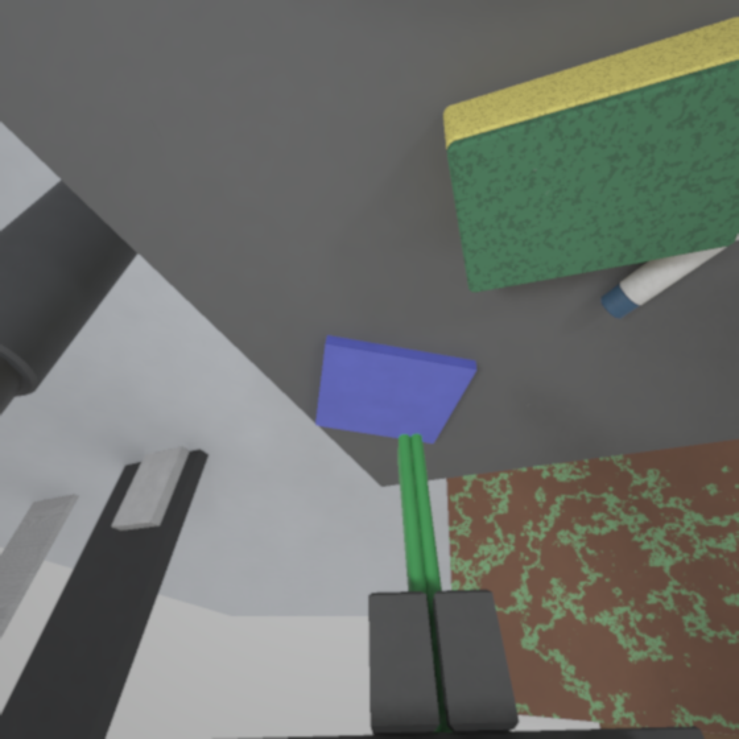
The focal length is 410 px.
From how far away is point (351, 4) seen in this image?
0.147 meters

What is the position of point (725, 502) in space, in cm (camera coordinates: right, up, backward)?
(46.5, -17.3, -53.6)

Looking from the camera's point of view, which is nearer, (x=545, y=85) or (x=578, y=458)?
(x=545, y=85)

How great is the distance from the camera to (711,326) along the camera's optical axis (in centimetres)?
24.6

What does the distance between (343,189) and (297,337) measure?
0.112m

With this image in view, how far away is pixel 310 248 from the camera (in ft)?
0.743

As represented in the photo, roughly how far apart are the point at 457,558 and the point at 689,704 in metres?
0.296

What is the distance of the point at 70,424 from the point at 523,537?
1.808m

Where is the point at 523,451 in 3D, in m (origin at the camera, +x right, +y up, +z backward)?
(0.141, -0.076, -0.376)

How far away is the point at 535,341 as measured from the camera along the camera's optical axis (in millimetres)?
267

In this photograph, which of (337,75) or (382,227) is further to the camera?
(382,227)

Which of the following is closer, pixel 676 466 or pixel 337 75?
pixel 337 75

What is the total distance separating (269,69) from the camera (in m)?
0.164

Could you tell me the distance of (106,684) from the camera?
124.9 centimetres

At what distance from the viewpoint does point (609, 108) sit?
0.130 m

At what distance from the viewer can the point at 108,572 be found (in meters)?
1.546

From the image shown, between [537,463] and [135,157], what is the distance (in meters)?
0.385
